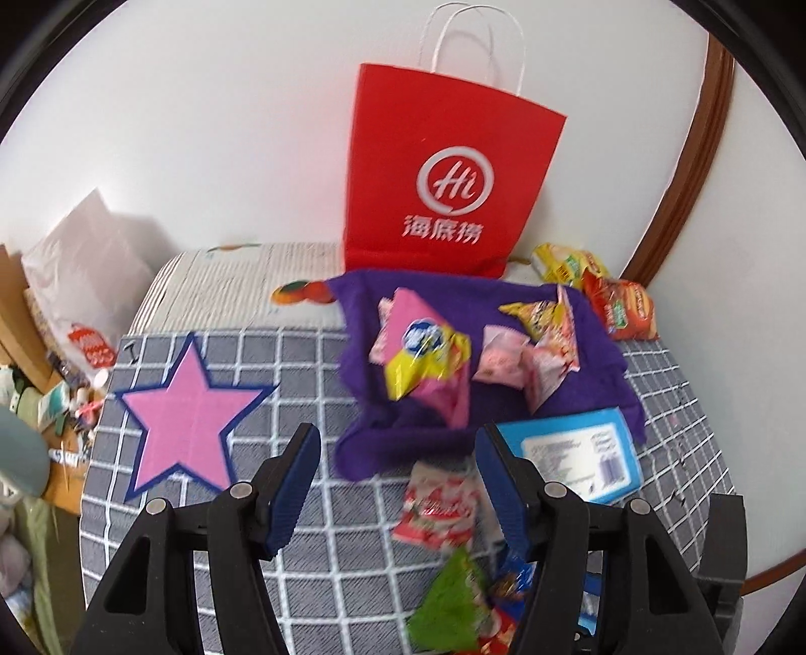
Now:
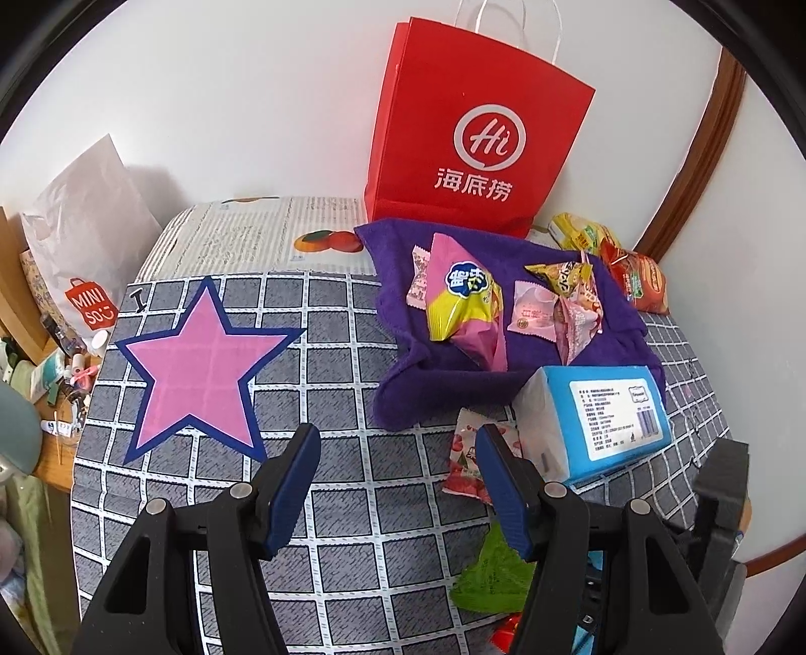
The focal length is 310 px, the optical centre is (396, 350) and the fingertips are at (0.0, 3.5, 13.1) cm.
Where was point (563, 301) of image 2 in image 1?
[528, 349]
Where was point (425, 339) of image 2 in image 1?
[384, 397]
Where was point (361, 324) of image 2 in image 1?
[328, 380]
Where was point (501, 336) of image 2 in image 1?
[464, 387]
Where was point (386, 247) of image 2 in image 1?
[353, 302]
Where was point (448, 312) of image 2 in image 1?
[404, 372]
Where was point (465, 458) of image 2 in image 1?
[416, 508]
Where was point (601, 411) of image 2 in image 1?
[557, 466]
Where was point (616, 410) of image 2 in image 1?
[574, 462]
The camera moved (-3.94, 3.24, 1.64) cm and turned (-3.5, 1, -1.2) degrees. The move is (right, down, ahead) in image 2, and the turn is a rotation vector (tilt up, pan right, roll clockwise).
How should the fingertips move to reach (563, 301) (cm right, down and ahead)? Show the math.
Match in image 1: (528, 349)
Lens distortion: too large to triangulate
Depth by eye: about 26.5 cm
Right of the camera: about 16.1 cm
Down from the camera: about -4.7 cm
From the fingertips = (right, down, depth) - fingertips = (16.1, -4.7, 26.5) - (0.0, 3.5, 13.1) = (16.1, -8.2, 13.4) cm
Between the fingers? no
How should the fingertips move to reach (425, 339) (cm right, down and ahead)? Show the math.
Match in image 1: (384, 397)
Lens distortion: small
Without the rotation = (384, 397) rotated by (3.5, -1, 1.2) degrees = (378, 377)
Disparity in x = 378 - 425 = -47 px
Pixels from centre = 378 - 396 = -18 px
Depth = (focal length * move right - pixels from centre * move ahead) / disparity = (310 * (-3.94) - (-18) * 1.64) / (-47) = (-1221.4 - (-29.52)) / (-47) = -1191.88 / (-47) = 25.4 cm
Right of the camera = (x - centre x) * depth / focal length = (425 - 396) * 25.4 / 310 = 2.4 cm
Down from the camera = (y - centre y) * depth / focal length = (339 - 350) * 25.4 / 310 = -0.9 cm
From the fingertips = (right, down, depth) - fingertips = (2.4, -0.9, 25.4) - (0.0, 3.5, 13.1) = (2.4, -4.4, 12.3) cm
Between the fingers? no
